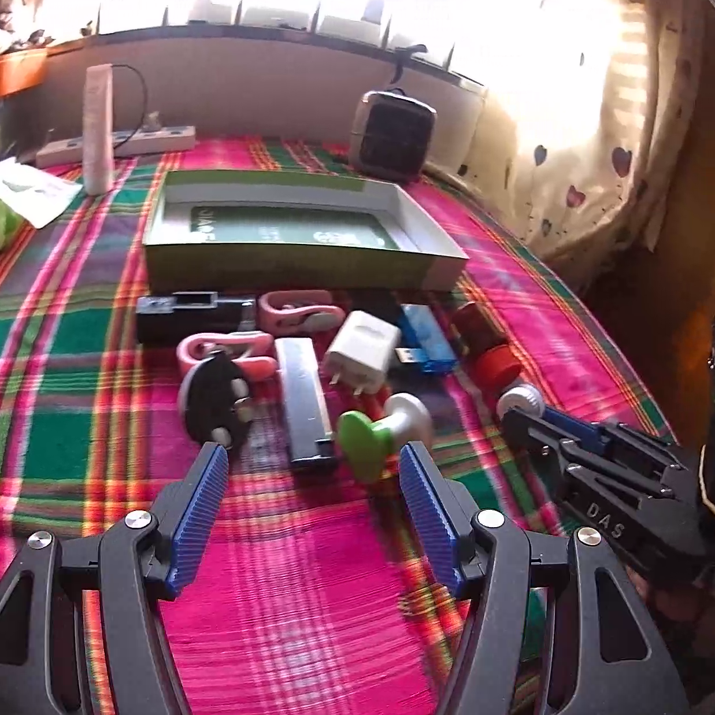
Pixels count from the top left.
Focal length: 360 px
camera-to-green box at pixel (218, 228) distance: 28.1 cm
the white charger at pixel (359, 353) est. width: 3.2 cm
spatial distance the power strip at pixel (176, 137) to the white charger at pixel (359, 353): 45.6 cm
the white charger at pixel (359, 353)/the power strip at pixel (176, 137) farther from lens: the power strip
